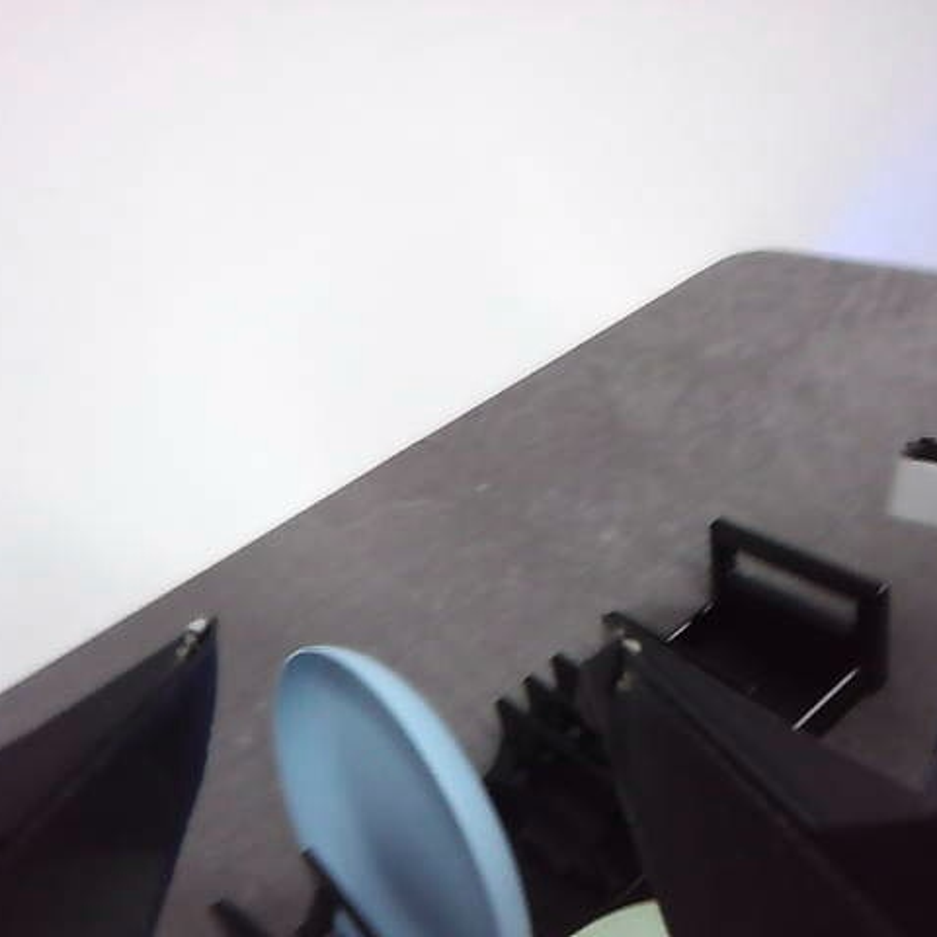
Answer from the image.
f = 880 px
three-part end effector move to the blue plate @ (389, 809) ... left: 0.9 cm, down: 25.2 cm, forward: 25.3 cm
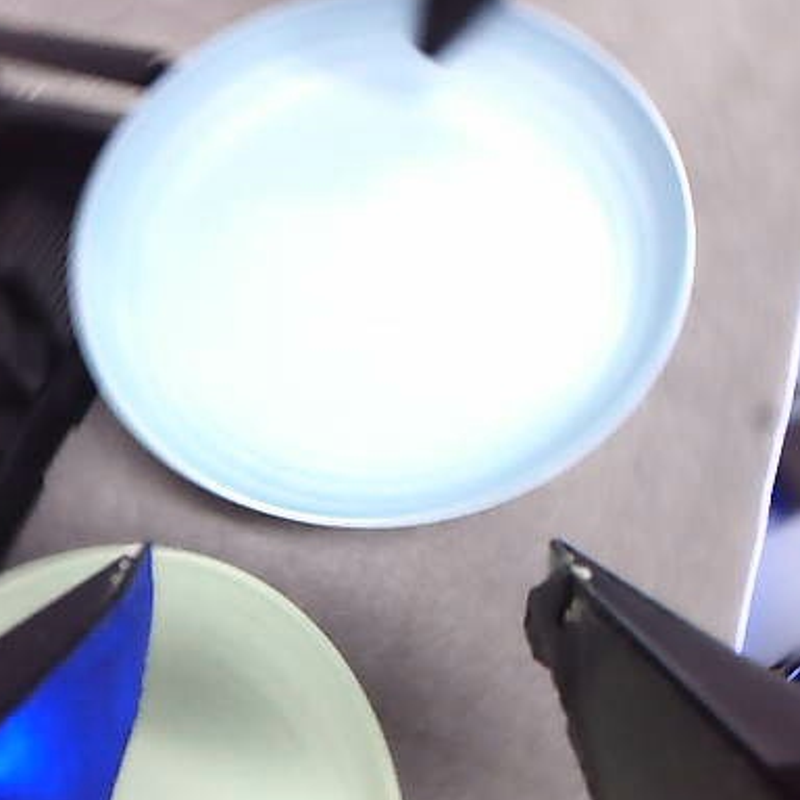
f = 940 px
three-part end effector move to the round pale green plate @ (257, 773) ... left: 3.0 cm, down: 16.0 cm, forward: 13.5 cm
